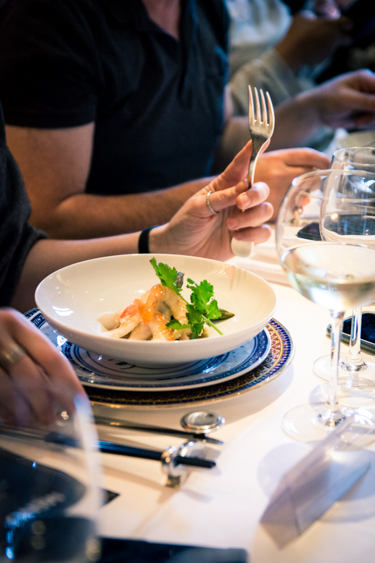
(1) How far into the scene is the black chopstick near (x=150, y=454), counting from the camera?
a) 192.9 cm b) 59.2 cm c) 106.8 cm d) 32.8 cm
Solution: b
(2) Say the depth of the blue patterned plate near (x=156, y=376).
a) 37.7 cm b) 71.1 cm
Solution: b
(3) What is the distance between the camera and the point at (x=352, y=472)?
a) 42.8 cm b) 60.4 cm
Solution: b
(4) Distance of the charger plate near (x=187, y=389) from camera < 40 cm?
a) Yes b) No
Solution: b
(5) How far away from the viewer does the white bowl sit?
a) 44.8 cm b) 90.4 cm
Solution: b
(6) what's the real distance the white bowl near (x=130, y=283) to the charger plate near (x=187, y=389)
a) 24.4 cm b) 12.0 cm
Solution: a
